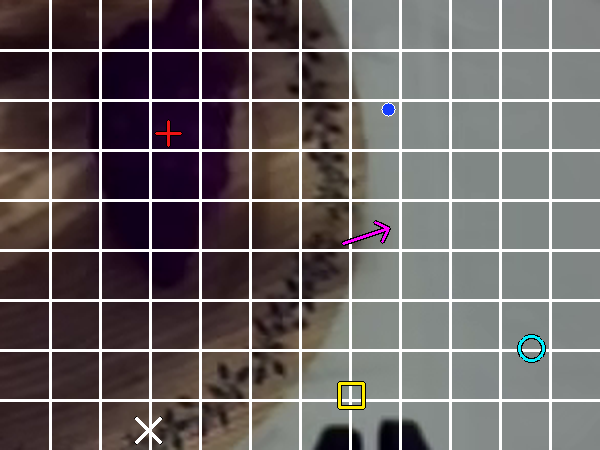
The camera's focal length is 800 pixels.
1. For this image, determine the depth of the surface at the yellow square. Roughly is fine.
38 cm
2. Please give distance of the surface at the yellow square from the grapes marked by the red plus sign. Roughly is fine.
16 cm
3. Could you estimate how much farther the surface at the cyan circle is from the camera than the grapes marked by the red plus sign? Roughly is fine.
10 cm
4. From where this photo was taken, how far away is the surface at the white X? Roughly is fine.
34 cm
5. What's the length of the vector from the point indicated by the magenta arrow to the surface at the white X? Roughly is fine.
15 cm
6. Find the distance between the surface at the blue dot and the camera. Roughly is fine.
39 cm
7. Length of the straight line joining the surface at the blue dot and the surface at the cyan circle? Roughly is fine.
15 cm
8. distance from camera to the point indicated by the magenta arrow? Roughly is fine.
39 cm
